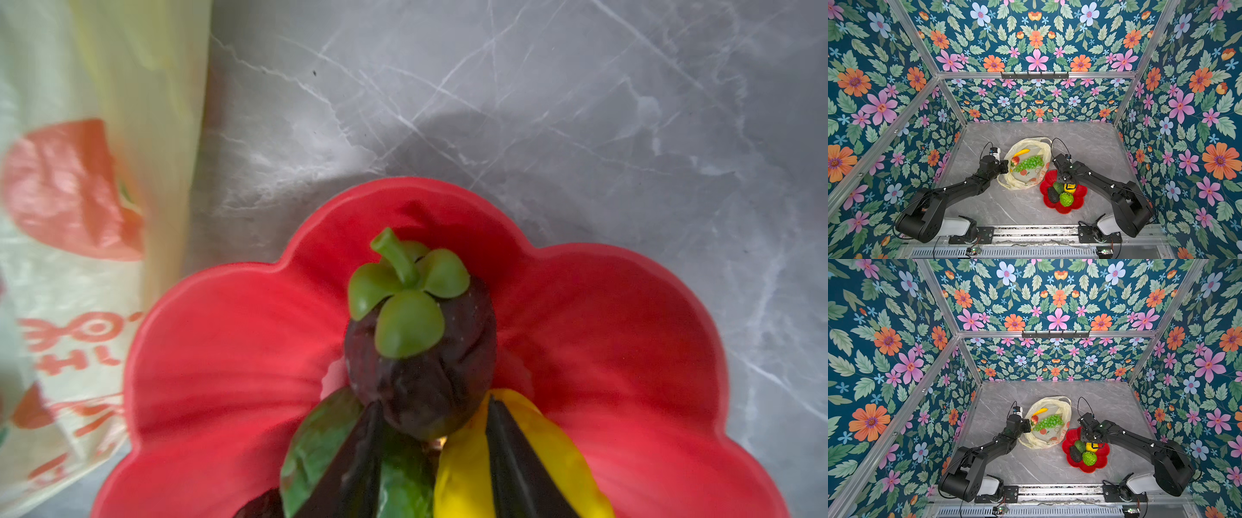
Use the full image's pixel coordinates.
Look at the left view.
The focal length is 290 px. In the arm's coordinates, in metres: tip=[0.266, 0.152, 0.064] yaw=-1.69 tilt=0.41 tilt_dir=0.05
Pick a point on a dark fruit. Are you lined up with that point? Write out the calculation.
Dark fruit: at (421, 372)
Going straight down, the gripper lands at: (428, 419)
Error right in the image ≈ -0.001 m
Error up in the image ≈ 0.019 m
Image right, in the arm's axes = (cos(yaw), sin(yaw)) = (cos(-1.69), sin(-1.69)) = (-0.119, -0.993)
Image up, in the arm's axes = (-sin(yaw), cos(yaw)) = (0.993, -0.119)
Move = error right * image right + error up * image up = -0.001 * (-0.119, -0.993) + 0.019 * (0.993, -0.119) = (0.019, -0.001) m
Target = tip + move = (0.266, 0.152) + (0.019, -0.001) = (0.285, 0.151) m
Distance to move = sqrt(0.019^2 + (-0.001)^2) = 0.019 m
Lined up (within 0.02 m)? 0.019 < 0.02, so yes
